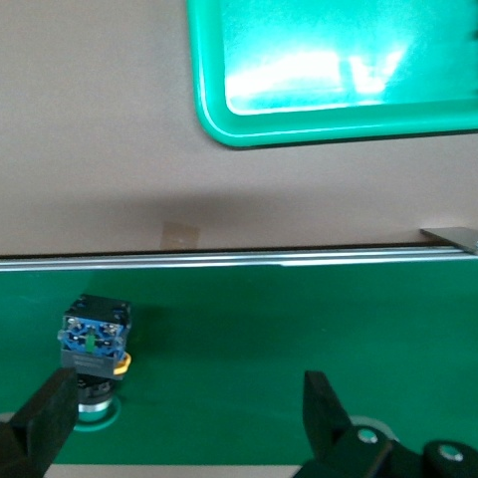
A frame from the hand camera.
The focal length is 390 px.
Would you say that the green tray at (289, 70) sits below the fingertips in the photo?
no

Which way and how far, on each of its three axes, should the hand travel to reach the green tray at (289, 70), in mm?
61 mm to the right, 167 mm up, 128 mm forward

